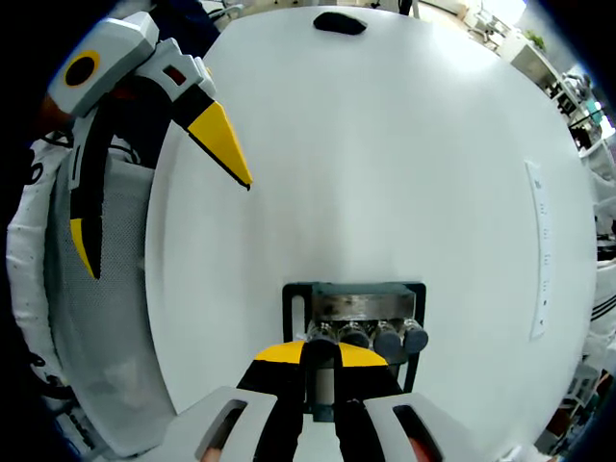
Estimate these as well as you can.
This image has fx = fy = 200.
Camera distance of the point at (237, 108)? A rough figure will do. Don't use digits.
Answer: Twenty centimetres
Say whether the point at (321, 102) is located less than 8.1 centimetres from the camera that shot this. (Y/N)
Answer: N
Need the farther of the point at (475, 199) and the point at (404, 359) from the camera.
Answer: The point at (475, 199)
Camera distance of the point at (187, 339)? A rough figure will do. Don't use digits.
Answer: Nineteen centimetres
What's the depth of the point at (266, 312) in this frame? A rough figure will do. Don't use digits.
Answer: Nineteen centimetres
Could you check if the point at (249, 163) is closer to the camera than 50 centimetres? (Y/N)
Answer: Y
